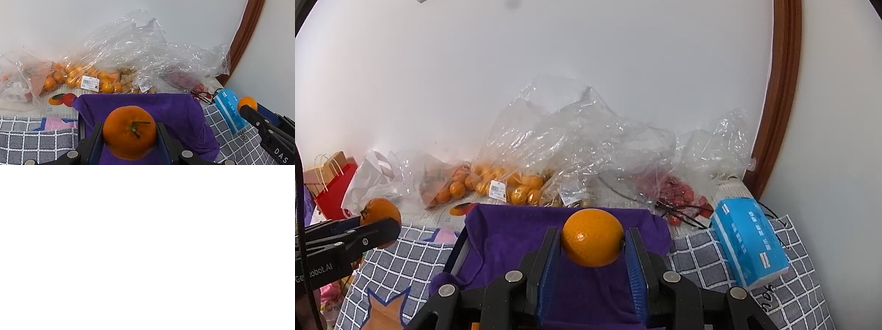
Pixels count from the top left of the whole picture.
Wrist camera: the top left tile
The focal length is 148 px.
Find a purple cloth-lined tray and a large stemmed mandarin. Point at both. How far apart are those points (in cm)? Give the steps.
Purple cloth-lined tray: at (179, 112), depth ≈ 41.0 cm
Large stemmed mandarin: at (129, 132), depth ≈ 9.4 cm
Gap across the image ≈ 15.2 cm
Depth gap = 41.0 - 9.4 = 31.6 cm
Total distance = √(gap across the image² + depth gap²) = √(15.2² + 31.6²) = 35.1 cm
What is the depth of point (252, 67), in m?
0.495
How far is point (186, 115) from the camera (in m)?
0.407
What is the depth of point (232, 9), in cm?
43.7
